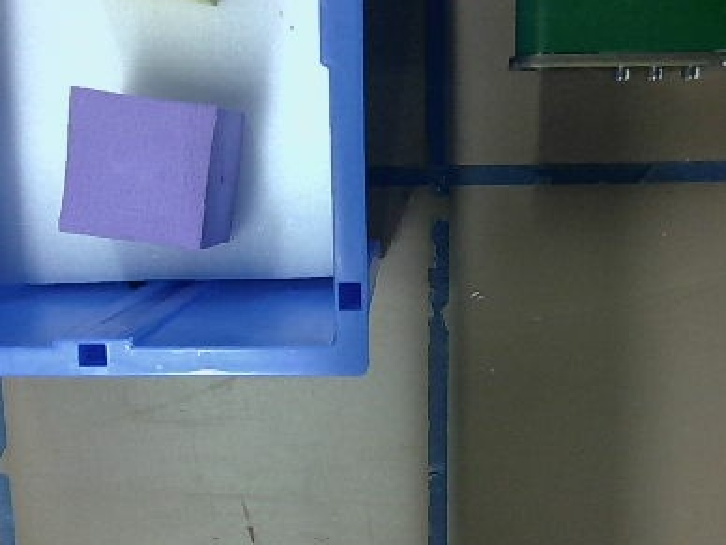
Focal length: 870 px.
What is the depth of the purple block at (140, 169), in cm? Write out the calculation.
True size: about 7.1 cm
Opposite edges: (67, 159), (234, 182)
Size in the image = sqrt((234 - 67)^2 + (182 - 159)^2) = 169 px
Distance = focal length * true size / size in the image = 870 * 7.1 / 169 = 36.6 cm
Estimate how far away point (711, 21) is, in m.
0.348
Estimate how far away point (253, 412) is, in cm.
46.3
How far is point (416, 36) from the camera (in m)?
0.422
